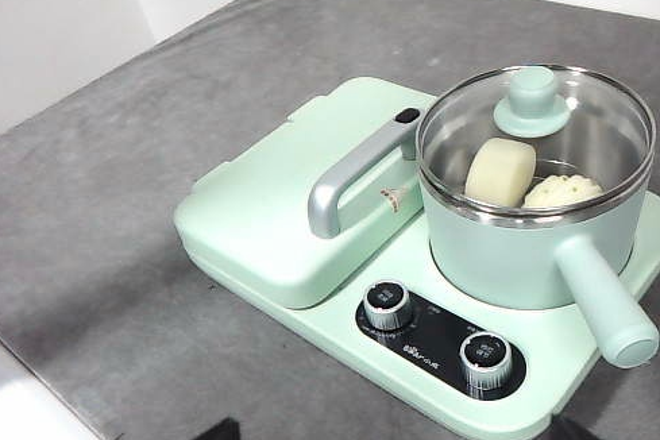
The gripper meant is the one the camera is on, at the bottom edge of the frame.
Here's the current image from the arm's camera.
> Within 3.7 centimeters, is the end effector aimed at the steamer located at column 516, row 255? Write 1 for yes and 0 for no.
0
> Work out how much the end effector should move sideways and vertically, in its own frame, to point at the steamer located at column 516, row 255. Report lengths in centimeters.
It's 7.9 centimeters to the right and 4.7 centimeters down in the gripper's frame.
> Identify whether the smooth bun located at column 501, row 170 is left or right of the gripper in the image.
Pretty sure it's right.
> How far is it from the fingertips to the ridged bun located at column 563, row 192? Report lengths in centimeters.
Close to 31.6 centimeters.
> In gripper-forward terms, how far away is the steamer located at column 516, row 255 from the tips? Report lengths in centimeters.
Still 26.5 centimeters.
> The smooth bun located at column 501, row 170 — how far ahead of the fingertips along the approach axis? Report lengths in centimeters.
The smooth bun located at column 501, row 170: 32.3 centimeters.
